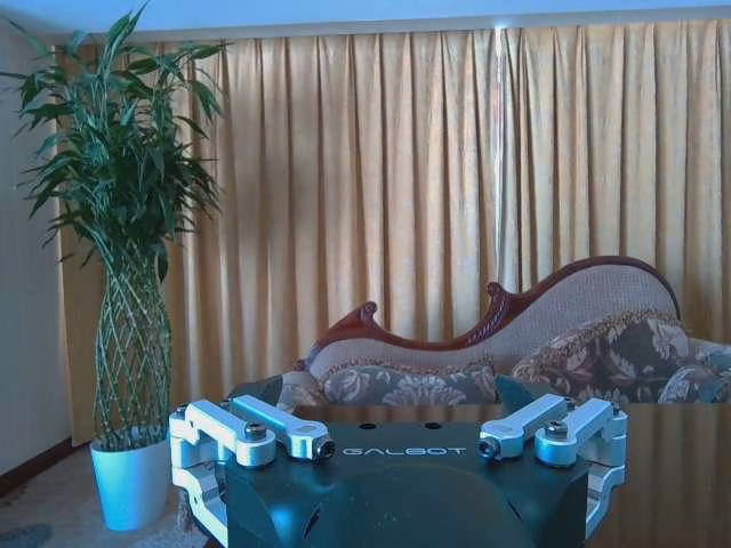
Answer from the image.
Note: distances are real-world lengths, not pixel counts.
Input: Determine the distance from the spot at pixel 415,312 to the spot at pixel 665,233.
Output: roughly 4.8 ft
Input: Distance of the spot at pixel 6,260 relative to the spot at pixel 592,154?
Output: roughly 10.3 ft
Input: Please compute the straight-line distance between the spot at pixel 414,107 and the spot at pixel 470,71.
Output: roughly 1.2 ft
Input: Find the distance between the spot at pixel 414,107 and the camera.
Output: roughly 8.2 ft
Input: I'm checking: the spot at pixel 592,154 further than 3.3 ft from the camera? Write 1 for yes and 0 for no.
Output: 1
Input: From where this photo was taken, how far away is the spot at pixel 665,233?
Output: roughly 8.2 ft
